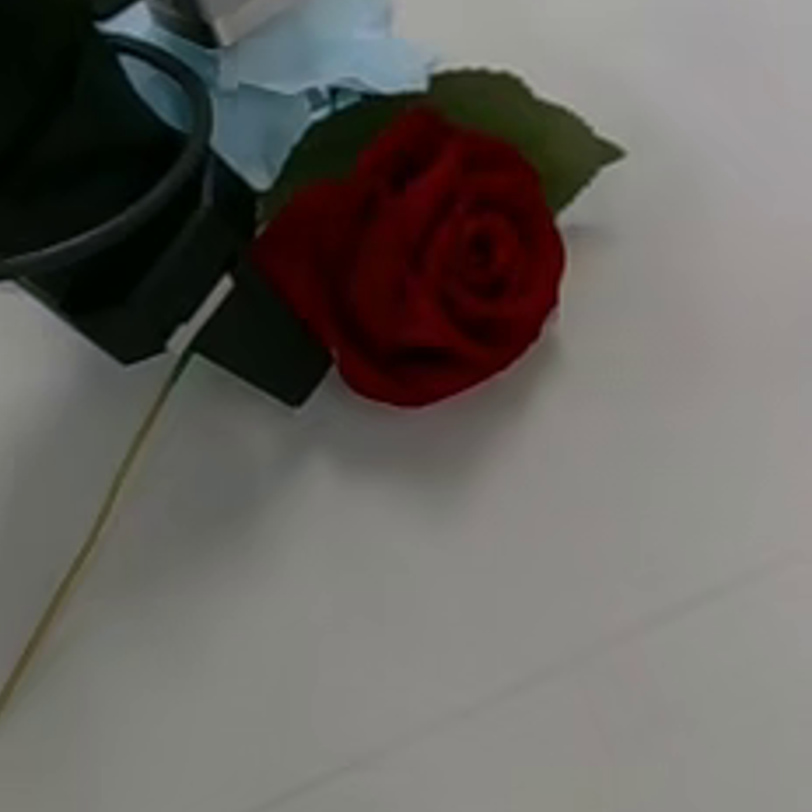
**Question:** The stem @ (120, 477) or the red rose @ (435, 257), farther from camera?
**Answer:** the stem

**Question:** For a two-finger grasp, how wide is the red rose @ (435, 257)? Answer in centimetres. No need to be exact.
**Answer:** around 8 cm

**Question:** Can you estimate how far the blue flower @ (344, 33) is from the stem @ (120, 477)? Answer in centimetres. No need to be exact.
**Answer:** around 17 cm

